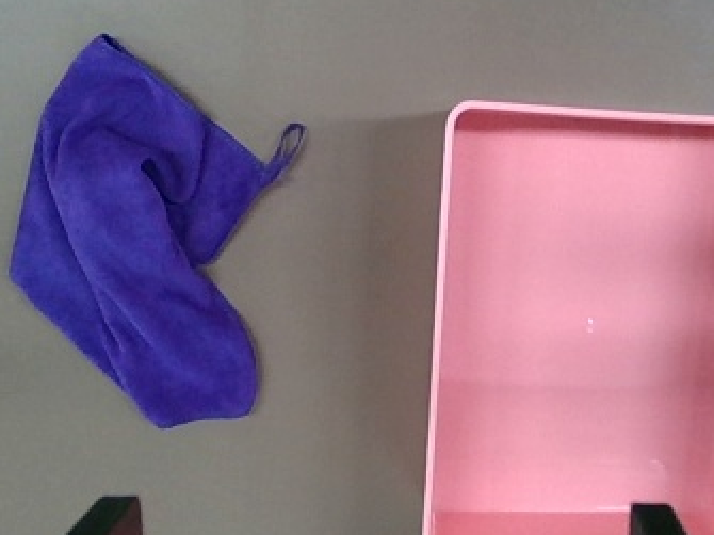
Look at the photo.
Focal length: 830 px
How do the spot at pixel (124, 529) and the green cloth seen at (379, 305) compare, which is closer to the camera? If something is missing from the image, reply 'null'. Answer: null
Any cloth in view? Yes or no? Answer: Yes.
